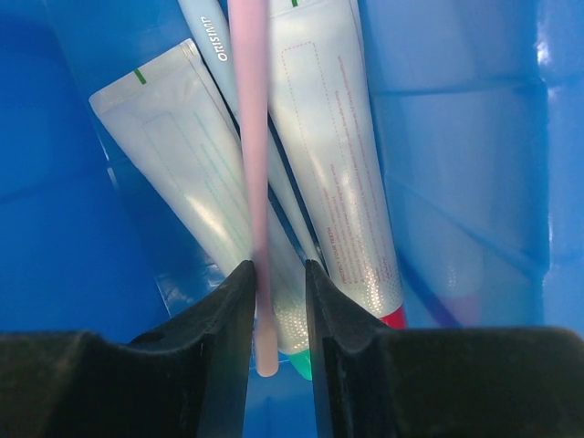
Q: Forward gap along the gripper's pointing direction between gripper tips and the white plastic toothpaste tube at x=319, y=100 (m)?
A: Approx. 0.049 meters.
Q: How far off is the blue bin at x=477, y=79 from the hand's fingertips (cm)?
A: Approx. 9.9 centimeters.
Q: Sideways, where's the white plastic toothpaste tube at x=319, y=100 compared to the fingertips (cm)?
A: 1.6 centimeters right.
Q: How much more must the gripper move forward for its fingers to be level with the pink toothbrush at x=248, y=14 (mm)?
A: Approx. 65 millimeters.
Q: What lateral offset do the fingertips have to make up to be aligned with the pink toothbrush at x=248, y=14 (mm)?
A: 11 millimeters left.
